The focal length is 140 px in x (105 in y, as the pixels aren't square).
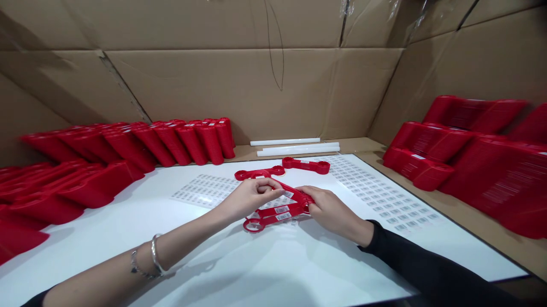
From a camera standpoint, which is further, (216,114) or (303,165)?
(216,114)

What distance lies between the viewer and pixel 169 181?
1.341 feet

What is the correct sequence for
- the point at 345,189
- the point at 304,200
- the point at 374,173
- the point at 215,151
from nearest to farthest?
1. the point at 304,200
2. the point at 345,189
3. the point at 374,173
4. the point at 215,151

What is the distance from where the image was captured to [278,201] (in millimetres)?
324

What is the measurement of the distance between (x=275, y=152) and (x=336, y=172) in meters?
0.24

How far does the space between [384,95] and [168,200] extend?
0.89 meters

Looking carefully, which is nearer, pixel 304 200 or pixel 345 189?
pixel 304 200

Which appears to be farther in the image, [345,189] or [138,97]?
[138,97]

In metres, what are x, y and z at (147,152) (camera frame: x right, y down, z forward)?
(-0.437, 0.002, 0.459)

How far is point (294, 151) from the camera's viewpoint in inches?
21.25

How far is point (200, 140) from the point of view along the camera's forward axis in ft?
1.48

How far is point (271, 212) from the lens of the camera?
0.26 m

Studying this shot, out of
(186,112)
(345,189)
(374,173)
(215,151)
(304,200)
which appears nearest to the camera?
(304,200)

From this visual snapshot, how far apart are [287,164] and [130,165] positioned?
0.48 metres

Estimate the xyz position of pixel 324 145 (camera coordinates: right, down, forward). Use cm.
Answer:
(19.0, -3.3, 56.8)

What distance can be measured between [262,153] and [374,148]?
470mm

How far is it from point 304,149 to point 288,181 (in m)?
0.21

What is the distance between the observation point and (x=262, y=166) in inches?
18.11

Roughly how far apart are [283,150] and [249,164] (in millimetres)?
151

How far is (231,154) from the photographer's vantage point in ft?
1.75

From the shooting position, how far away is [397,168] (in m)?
0.41

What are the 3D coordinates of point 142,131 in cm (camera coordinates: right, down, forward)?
(-40.1, -8.1, 40.6)

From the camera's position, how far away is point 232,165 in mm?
485
